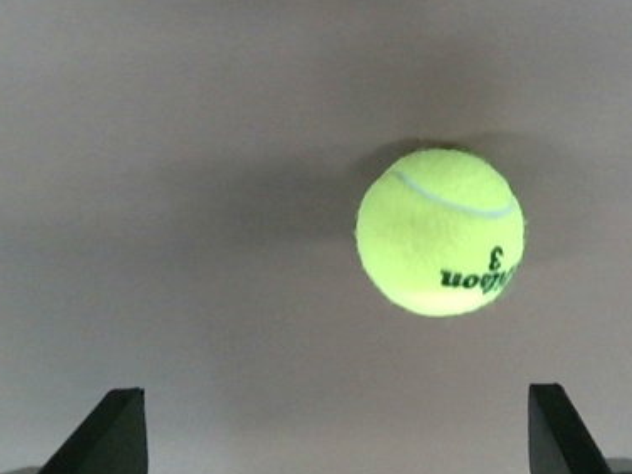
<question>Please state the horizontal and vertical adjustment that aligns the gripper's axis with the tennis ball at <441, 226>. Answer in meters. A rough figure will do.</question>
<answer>0.03 m right / 0.03 m up</answer>
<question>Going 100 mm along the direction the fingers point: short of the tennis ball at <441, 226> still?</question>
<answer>No</answer>
